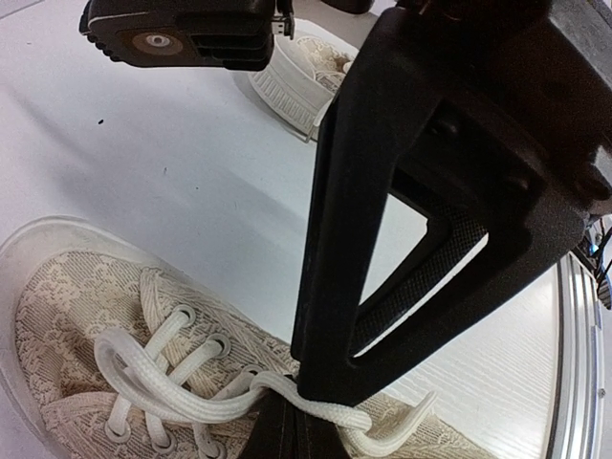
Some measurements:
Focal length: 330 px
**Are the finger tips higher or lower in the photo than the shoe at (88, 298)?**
The finger tips are lower in the photo.

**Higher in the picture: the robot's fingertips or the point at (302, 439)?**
The robot's fingertips are higher in the picture.

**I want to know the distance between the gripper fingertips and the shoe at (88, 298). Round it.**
I estimate 8cm.

